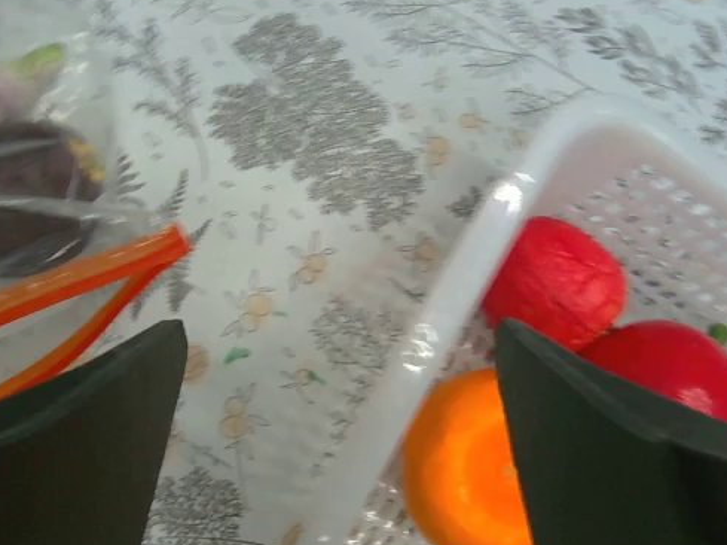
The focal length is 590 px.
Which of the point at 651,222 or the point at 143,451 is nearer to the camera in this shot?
the point at 143,451

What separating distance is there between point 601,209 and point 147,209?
220mm

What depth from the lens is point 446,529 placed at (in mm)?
245

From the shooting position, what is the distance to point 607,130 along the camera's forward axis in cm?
23.4

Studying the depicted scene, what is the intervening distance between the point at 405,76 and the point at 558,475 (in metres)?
0.261

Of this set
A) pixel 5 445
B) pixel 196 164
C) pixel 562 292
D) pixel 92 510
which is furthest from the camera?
pixel 196 164

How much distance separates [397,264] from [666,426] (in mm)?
233

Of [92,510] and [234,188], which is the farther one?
[234,188]

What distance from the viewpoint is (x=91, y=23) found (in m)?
0.286

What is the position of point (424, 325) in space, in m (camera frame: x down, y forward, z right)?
(0.018, 0.206, 0.021)

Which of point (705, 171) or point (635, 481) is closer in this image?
point (635, 481)

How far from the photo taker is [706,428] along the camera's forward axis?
8.3 centimetres

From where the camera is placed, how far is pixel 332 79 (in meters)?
0.314

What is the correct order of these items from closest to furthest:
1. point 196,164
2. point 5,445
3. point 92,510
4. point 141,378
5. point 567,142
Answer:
point 5,445
point 92,510
point 141,378
point 567,142
point 196,164

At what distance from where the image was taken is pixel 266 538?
0.286 metres

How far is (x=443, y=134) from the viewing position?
0.327m

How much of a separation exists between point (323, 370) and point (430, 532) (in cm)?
9.2

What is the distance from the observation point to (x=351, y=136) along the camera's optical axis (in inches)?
12.35

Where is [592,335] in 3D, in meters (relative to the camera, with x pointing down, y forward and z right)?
(0.028, 0.266, 0.103)

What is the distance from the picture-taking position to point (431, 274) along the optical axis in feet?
1.044

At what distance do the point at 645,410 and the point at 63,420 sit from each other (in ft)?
0.287

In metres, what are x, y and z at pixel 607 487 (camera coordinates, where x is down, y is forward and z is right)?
(0.032, 0.089, 0.036)

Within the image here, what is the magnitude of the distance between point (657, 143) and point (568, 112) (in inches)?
1.63
